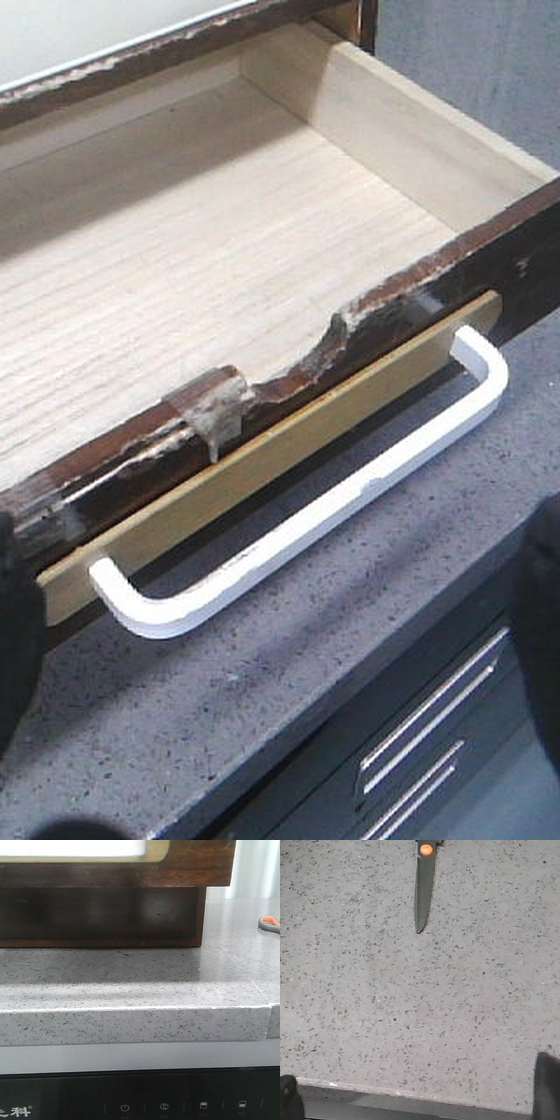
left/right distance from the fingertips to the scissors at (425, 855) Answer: From here, 6 mm to the right.
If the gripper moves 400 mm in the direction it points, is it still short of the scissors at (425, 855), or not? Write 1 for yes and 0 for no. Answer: 0
